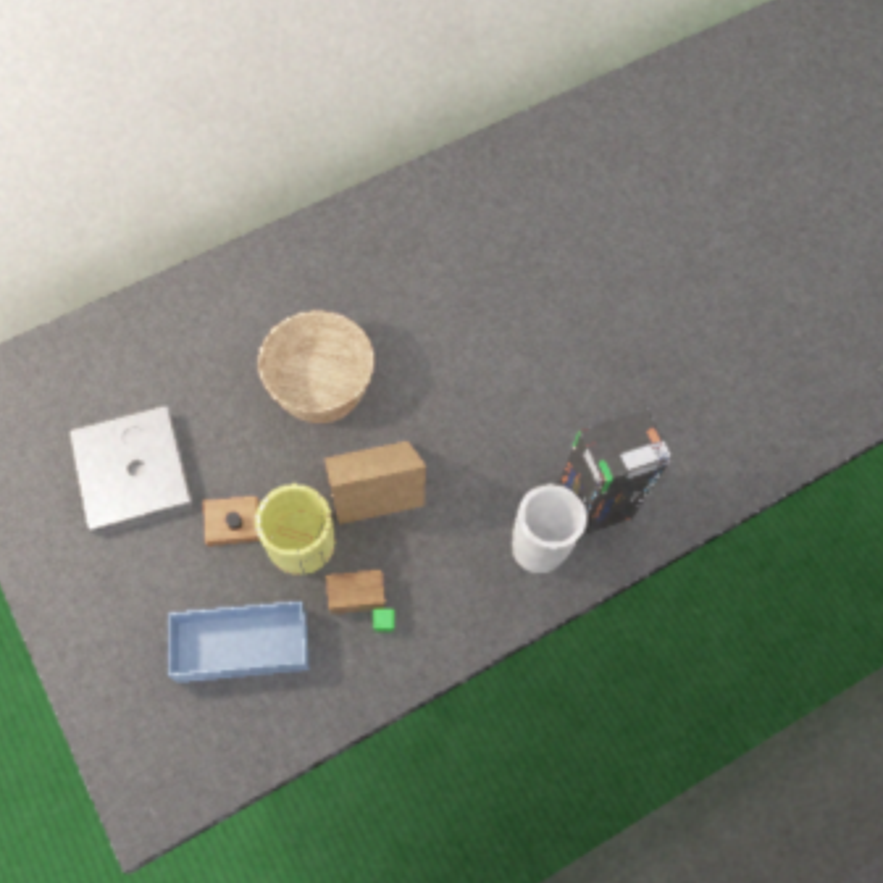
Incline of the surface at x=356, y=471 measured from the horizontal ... 51°
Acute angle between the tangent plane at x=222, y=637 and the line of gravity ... 90°
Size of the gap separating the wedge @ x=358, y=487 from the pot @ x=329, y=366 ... 4 centimeters
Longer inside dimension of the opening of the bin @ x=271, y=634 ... 14 centimeters
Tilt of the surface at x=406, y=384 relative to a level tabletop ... 0°
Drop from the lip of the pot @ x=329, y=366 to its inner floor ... 5 centimeters
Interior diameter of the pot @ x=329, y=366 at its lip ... 13 centimeters
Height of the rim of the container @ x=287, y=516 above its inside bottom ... 7 centimeters
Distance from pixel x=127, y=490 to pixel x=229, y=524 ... 13 centimeters
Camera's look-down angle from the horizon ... 64°
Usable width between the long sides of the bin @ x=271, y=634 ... 6 centimeters
